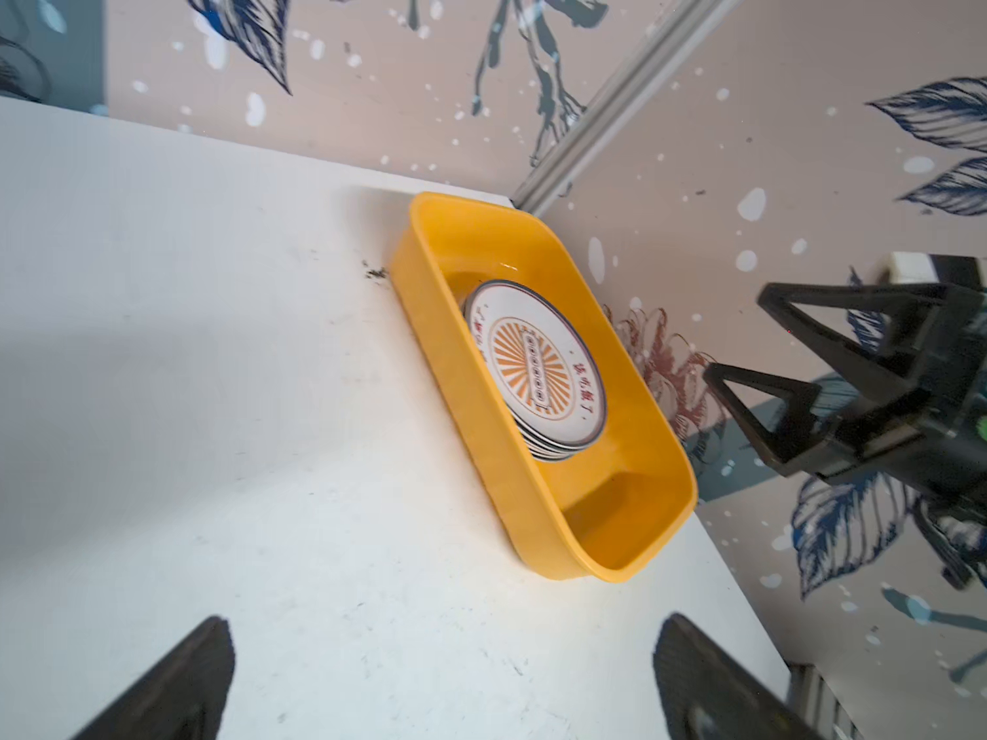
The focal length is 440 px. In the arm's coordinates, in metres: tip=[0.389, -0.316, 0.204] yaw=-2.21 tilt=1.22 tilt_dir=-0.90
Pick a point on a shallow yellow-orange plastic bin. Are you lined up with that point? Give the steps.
Shallow yellow-orange plastic bin: at (591, 511)
Spot straight below the gripper: (220, 710)
Gap right in the picture ≈ 0.308 m
Gap up in the picture ≈ 0.164 m
Picture right, in the arm's axes = (cos(yaw), sin(yaw)) = (cos(-2.21), sin(-2.21)) = (-0.597, -0.803)
Picture up, in the arm's axes = (-sin(yaw), cos(yaw)) = (0.803, -0.597)
Move = gap right · picture right + gap up · picture up = 0.308 · (-0.597, -0.803) + 0.164 · (0.803, -0.597) = (-0.052, -0.345) m
New position = tip + move = (0.389, -0.316) + (-0.052, -0.345) = (0.337, -0.661) m
Length of the move = √((-0.052)² + (-0.345)²) = 0.349 m
Lined up (within 0.02 m)? 0.349 ≥ 0.02, so no
